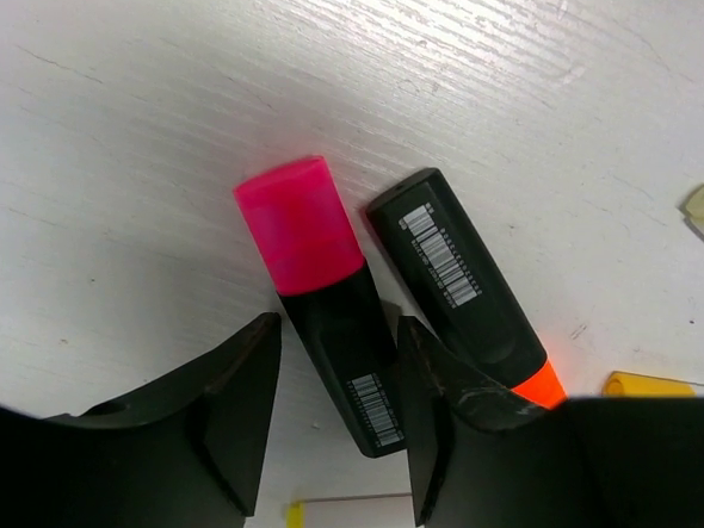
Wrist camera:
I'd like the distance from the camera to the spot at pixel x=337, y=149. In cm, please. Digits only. 13.0
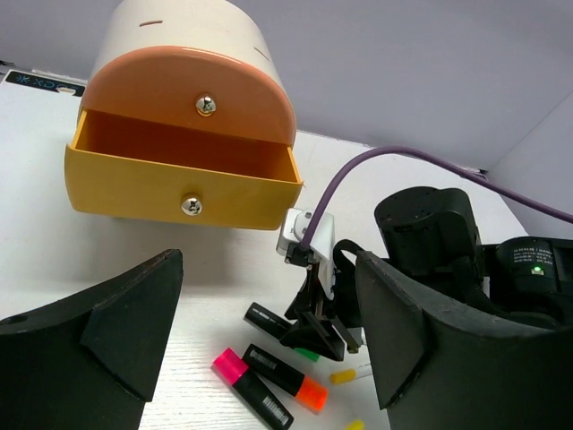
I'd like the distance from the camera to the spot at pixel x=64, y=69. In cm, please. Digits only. 63.9
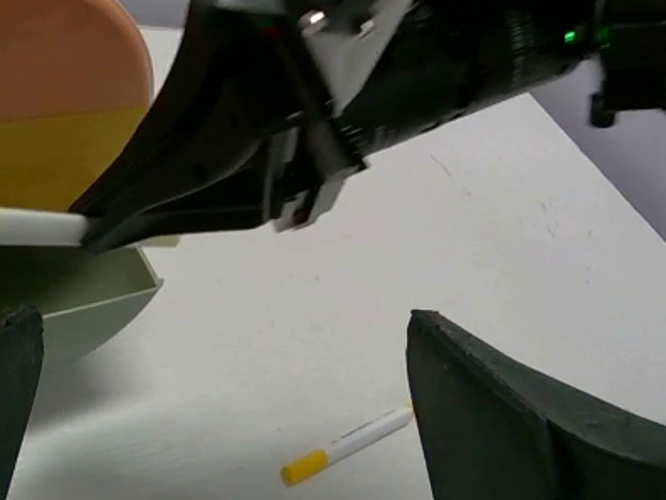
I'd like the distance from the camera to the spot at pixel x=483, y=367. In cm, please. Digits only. 10.9
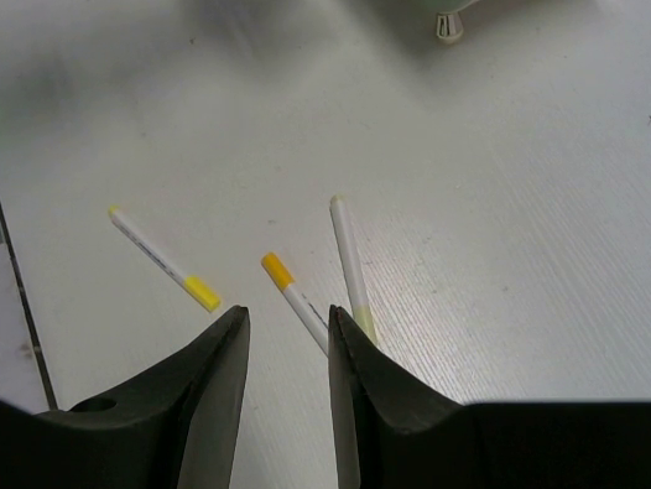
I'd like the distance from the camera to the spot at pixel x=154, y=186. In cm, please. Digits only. 40.3
